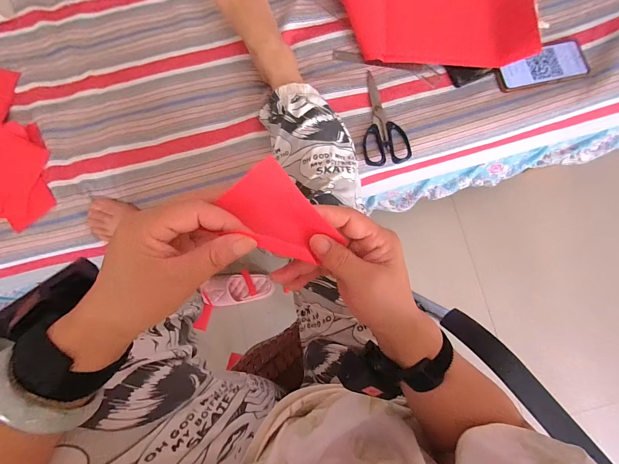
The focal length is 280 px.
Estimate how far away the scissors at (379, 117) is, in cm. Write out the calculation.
Edge pixels: (368, 70), (382, 166)
Physical size across the view: about 17.9 cm
Size in the image = sqrt((382 - 368)^2 + (166 - 70)^2) = 97 px
Distance = focal length * physical size / size in the image = 280 * 17.9 / 97 = 51.7 cm
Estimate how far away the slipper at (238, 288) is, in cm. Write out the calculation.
Edge pixels: (201, 294), (274, 284)
Physical size across the view: about 24.1 cm
Size in the image = sqrt((274 - 201)^2 + (294 - 284)^2) = 74 px
Distance = focal length * physical size / size in the image = 280 * 24.1 / 74 = 91.2 cm
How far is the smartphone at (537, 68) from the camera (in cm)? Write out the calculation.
Edge pixels: (496, 78), (583, 54)
Physical size across the view: about 17.2 cm
Size in the image = sqrt((583 - 496)^2 + (78 - 54)^2) = 90 px
Distance = focal length * physical size / size in the image = 280 * 17.2 / 90 = 53.5 cm
